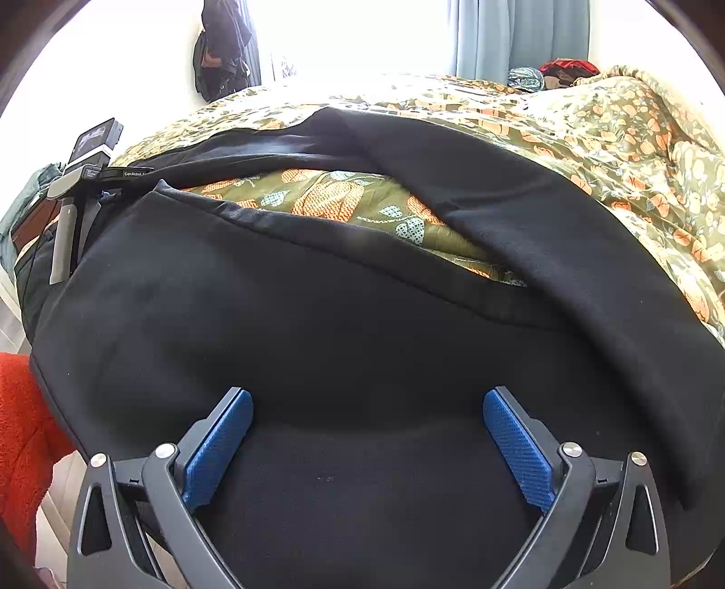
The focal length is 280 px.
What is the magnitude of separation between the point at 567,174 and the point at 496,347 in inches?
9.72

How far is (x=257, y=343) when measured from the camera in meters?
0.121

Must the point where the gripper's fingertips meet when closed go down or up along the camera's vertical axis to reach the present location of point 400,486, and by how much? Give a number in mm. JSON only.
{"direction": "down", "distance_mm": 27}

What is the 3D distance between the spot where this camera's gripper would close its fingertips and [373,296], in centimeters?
4.4

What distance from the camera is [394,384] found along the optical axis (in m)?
0.112

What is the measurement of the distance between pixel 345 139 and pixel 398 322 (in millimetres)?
206

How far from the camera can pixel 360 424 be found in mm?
106

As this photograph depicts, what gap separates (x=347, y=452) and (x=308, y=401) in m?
0.027

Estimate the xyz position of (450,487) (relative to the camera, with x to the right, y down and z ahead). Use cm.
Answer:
(3.1, 6.5, 8.5)

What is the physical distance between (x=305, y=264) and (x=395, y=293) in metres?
0.049

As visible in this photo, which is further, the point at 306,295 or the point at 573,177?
the point at 573,177

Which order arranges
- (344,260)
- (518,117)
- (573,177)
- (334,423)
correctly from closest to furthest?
(334,423) < (344,260) < (573,177) < (518,117)

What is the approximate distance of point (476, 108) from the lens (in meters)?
0.486

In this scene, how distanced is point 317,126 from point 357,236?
214mm

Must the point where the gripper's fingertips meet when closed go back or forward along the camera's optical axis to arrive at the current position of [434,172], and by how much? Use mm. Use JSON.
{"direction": "forward", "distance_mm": 52}

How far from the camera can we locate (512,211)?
154mm

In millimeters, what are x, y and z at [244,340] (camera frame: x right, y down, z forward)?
(-57, 13, 121)

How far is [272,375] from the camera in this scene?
0.115m

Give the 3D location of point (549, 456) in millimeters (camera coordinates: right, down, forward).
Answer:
(55, 43, 62)

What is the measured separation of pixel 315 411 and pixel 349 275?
67 mm

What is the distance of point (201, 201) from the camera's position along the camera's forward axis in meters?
0.172

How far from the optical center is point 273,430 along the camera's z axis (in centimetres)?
10.5

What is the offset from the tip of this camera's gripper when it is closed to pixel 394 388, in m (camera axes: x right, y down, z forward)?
(0.010, -0.005, -0.017)

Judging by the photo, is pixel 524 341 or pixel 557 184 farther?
pixel 557 184

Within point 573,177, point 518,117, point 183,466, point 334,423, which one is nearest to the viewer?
point 183,466

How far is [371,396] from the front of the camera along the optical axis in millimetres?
111

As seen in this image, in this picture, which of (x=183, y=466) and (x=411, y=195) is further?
(x=411, y=195)
